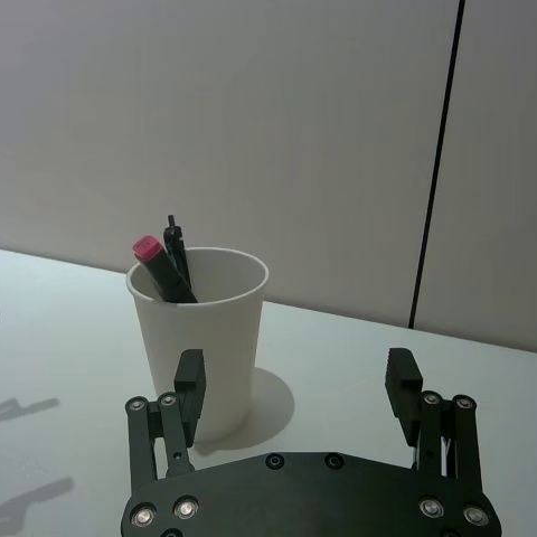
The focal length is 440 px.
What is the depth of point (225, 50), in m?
0.40
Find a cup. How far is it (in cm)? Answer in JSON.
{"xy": [219, 324], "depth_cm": 25.1}
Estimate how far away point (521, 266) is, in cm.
38.2
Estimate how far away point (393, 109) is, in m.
0.37
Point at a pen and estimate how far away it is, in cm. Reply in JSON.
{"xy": [168, 280], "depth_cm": 24.0}
